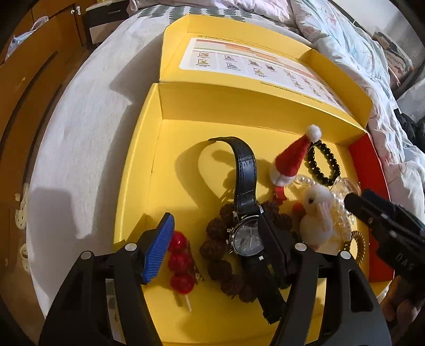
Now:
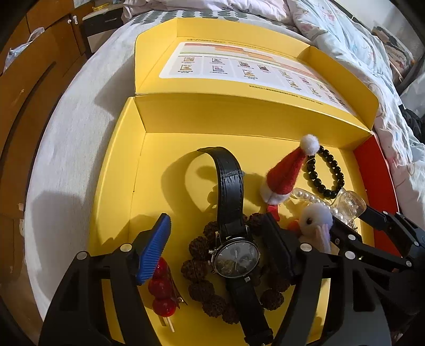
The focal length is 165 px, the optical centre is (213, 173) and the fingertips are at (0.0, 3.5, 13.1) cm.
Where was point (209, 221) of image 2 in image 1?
[225, 204]
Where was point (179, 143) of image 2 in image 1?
[193, 131]
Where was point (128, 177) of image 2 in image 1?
[149, 158]
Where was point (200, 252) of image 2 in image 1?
[218, 231]
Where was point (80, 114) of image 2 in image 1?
[94, 98]
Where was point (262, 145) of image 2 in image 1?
[268, 136]
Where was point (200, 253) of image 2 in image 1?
[219, 232]
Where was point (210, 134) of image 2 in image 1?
[223, 124]
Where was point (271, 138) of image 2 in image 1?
[276, 130]
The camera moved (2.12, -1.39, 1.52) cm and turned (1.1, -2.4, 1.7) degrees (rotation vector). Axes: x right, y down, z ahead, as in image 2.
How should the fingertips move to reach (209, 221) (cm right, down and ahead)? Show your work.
Match in image 1: (225, 204)
Lens distortion: small
With the camera's turn undone = (225, 204) rotated by (-1.1, 2.4, -1.7) degrees = (233, 207)
Parallax in x = 233 - 209 = 24 px
Pixels from centre = 233 - 213 = 20 px
Depth = (focal length * move right - pixels from centre * move ahead) / parallax = (165 * 2.12 - 20 * 1.52) / 24 = (349.8 - 30.4) / 24 = 319.4 / 24 = 13.3 cm
Right of the camera ≈ -0.4 cm
Down from the camera ≈ 4.0 cm
Offset = (right, down, depth) - fingertips = (-0.4, 4.0, 13.3) - (0.0, 3.5, 13.1) = (-0.4, 0.5, 0.2) cm
Would closing now pinch that exact spot? yes
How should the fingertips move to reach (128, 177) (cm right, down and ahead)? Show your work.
Match in image 1: (149, 158)
Lens distortion: too large to triangulate
Estimated depth ≈ 13.3 cm
Right of the camera ≈ -7.6 cm
Down from the camera ≈ 0.4 cm
Offset = (right, down, depth) - fingertips = (-7.6, 0.4, 13.3) - (0.0, 3.5, 13.1) = (-7.6, -3.1, 0.2) cm
Would closing now pinch that exact spot? no
